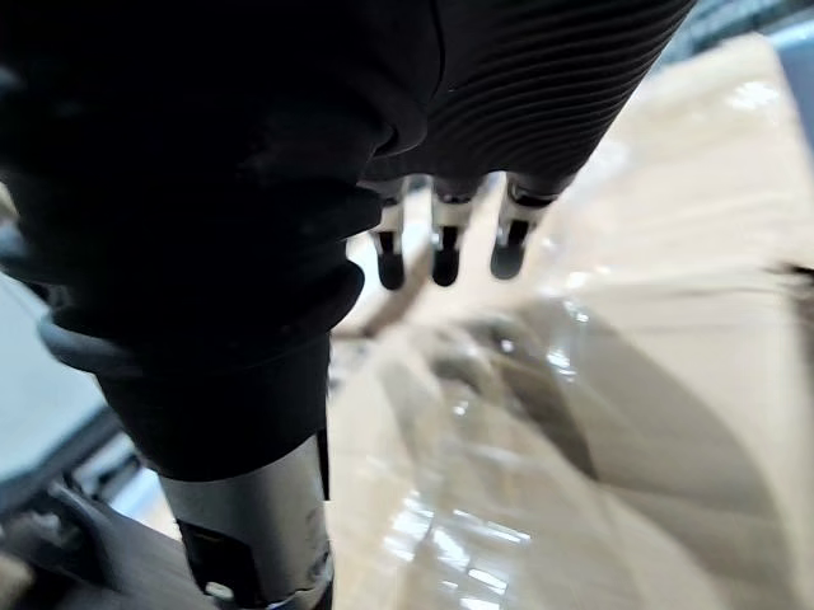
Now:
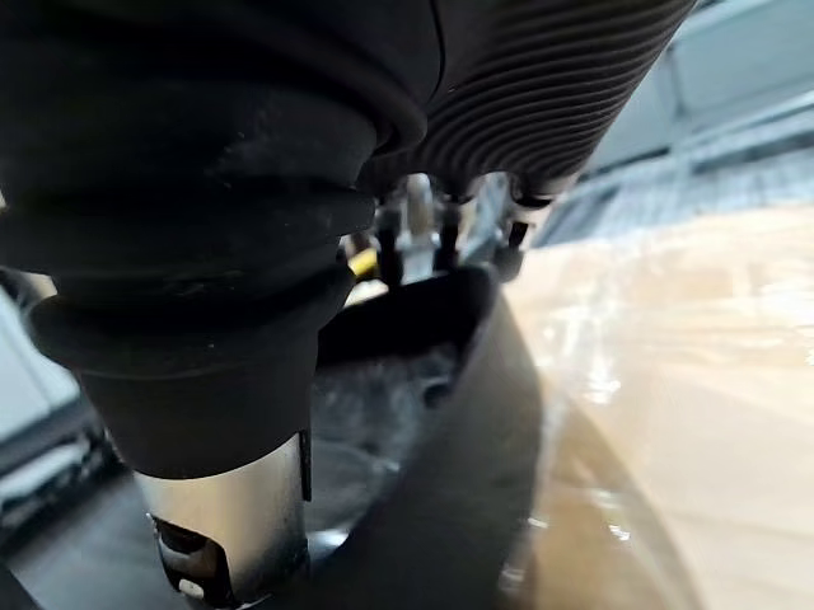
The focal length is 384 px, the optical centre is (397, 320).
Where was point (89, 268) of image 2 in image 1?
on the gripper
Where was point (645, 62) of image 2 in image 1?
on the gripper
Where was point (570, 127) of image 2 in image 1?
on the gripper
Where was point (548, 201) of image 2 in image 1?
on the gripper
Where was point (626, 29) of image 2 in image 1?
on the gripper
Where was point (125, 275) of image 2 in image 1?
on the gripper
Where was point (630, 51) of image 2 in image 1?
on the gripper
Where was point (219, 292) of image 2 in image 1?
on the gripper
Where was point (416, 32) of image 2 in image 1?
on the gripper
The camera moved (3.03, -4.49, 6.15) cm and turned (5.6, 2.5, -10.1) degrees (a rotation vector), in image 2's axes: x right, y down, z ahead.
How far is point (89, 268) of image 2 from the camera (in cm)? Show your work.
In image 1: it moves with the camera, so can't triangulate
Estimated depth ≈ 4.6 cm
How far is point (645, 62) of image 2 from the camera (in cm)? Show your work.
In image 1: it moves with the camera, so can't triangulate
Estimated depth ≈ 6.9 cm
